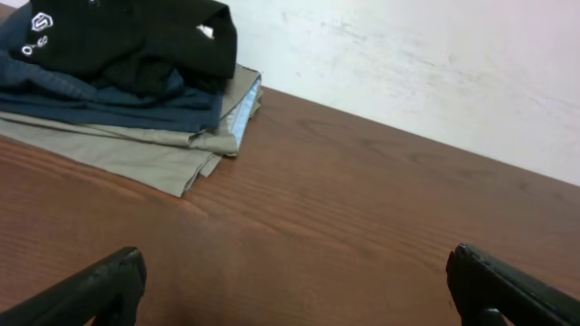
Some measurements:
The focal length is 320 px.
Aligning the TCP with the cloth @ (116, 32) requires a shift to the left.
The navy garment @ (25, 90) is located 35.9 cm from the end effector's fingertips.
The approach-axis offset between the TCP and the cloth @ (116, 32) is 30.2 cm.
